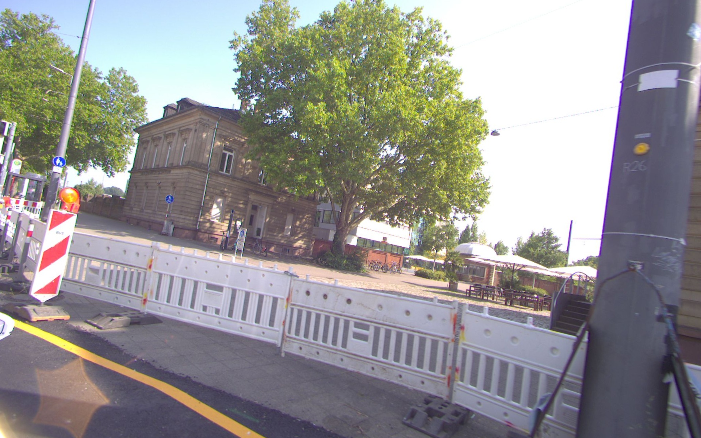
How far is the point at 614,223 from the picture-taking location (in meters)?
2.46

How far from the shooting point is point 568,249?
42730mm

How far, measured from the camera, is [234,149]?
30.1 metres

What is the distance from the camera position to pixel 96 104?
37672 millimetres

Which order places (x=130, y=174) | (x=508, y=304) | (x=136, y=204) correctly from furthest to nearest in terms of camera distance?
(x=130, y=174), (x=136, y=204), (x=508, y=304)

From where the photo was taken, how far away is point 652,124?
2332 mm

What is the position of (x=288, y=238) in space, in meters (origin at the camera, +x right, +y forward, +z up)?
(-6.03, 34.46, -0.86)

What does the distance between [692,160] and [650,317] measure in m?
0.98

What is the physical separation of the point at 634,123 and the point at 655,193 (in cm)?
49

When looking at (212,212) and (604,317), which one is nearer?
(604,317)

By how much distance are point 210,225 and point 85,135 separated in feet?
61.8

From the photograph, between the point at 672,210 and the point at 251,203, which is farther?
the point at 251,203

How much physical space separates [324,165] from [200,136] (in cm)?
1065

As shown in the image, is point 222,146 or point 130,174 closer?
point 222,146

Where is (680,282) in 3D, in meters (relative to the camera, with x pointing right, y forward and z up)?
(2.04, 2.24, -0.32)

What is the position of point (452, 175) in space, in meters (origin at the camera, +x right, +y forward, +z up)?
(8.38, 30.10, 4.27)

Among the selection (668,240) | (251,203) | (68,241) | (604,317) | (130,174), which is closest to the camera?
(668,240)

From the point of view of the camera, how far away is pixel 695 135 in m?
2.29

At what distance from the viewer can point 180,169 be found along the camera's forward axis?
2868 cm

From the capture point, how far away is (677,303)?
2239 mm

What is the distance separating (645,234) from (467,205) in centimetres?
2482

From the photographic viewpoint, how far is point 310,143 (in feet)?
73.2

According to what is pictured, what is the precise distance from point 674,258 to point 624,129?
89cm
